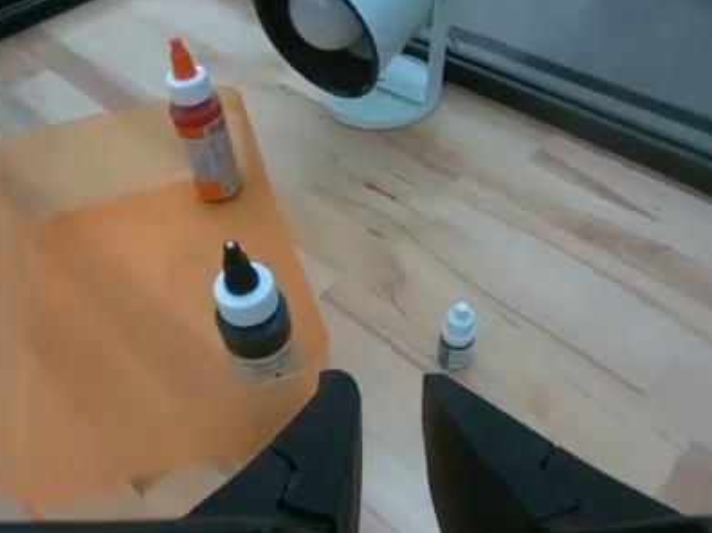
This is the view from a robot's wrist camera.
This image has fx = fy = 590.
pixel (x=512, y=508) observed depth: 6.4 centimeters.
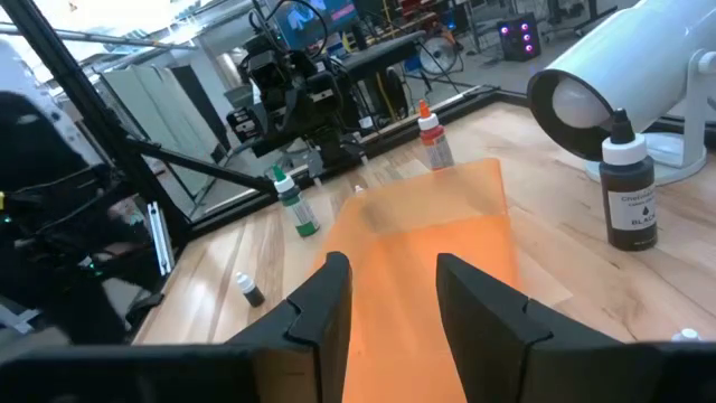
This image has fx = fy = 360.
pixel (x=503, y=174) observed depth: 50.1 centimeters.
